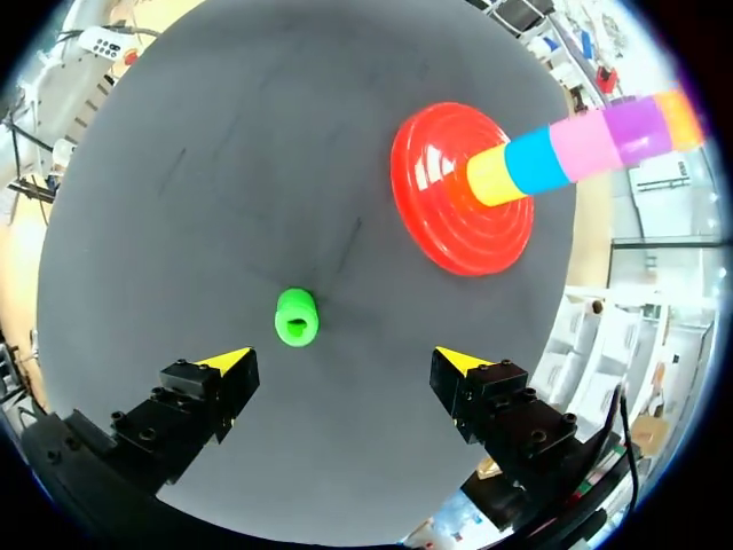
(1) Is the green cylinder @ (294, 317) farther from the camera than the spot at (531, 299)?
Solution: No.
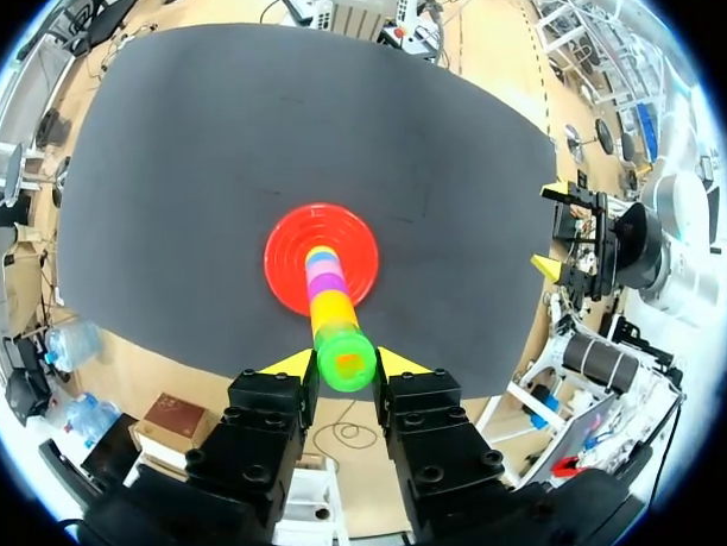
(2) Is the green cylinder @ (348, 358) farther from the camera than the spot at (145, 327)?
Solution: No.
